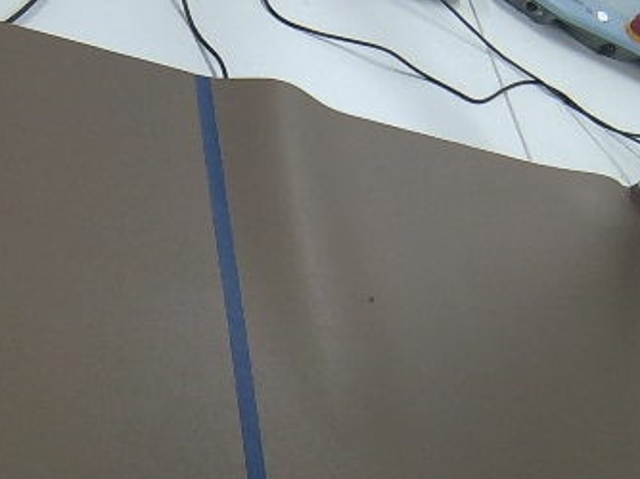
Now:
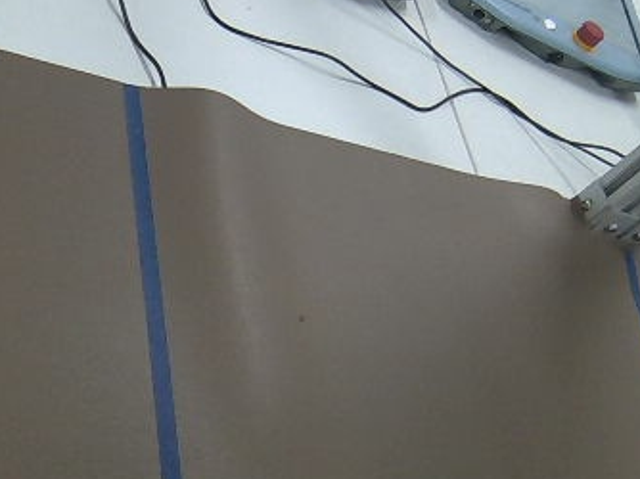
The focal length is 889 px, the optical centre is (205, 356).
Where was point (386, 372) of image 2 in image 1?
[453, 352]
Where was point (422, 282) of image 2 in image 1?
[486, 266]
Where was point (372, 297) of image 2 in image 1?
[439, 280]
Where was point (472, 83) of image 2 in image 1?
[525, 75]
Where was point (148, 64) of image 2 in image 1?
[209, 56]
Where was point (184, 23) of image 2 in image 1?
[244, 18]
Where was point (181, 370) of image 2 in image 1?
[258, 347]
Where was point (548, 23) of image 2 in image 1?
[601, 16]
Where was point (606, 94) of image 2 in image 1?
out of view
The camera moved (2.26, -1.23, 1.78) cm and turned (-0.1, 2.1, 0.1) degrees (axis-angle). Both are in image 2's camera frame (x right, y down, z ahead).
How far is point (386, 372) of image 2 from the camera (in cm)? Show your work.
Match in image 1: (453, 352)
Lens distortion: small
Without the rotation = (453, 352) rotated by (0.1, -2.1, -0.1) degrees = (418, 350)
Shift in x = 418 - 386 = 32 px
Pixels from centre = 418 - 205 = 213 px
Depth = (focal length * move right - pixels from centre * move ahead) / shift = (889 * 2.26 - 213 * 1.78) / 32 = (2009.14 - 379.14) / 32 = 1630 / 32 = 50.9 cm
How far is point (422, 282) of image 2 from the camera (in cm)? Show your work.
Match in image 1: (486, 266)
Lens distortion: small
Without the rotation = (486, 266) rotated by (0.1, -2.1, -0.1) degrees = (450, 265)
Shift in x = 450 - 422 = 28 px
Pixels from centre = 450 - 205 = 245 px
Depth = (focal length * move right - pixels from centre * move ahead) / shift = (889 * 2.26 - 245 * 1.78) / 28 = (2009.14 - 436.1) / 28 = 1573.04 / 28 = 56.2 cm
